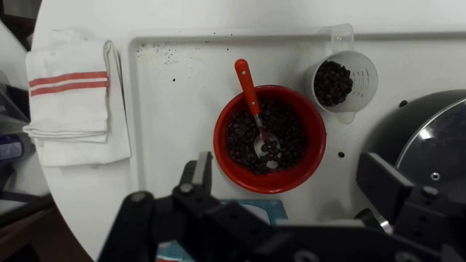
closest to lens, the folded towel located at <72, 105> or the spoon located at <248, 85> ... spoon
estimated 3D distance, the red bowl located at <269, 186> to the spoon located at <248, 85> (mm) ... 161
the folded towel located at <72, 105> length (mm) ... 209
